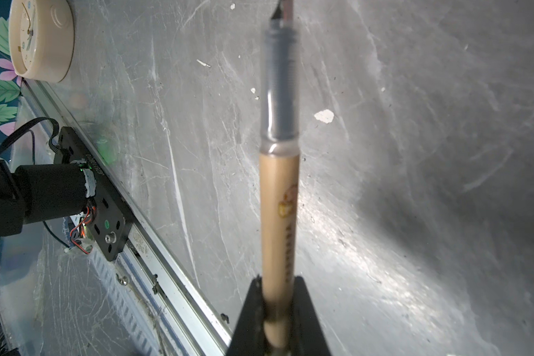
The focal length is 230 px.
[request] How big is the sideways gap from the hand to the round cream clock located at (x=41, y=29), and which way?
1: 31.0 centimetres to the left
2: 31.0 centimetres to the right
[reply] 1
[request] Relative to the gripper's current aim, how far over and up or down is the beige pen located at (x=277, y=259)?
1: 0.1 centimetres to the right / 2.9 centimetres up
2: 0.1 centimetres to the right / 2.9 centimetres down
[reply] 1
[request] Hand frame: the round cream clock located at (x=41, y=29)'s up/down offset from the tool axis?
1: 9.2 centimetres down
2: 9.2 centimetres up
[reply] 2
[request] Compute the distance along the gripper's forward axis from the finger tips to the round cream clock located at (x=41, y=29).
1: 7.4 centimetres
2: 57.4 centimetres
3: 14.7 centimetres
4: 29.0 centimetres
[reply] 4
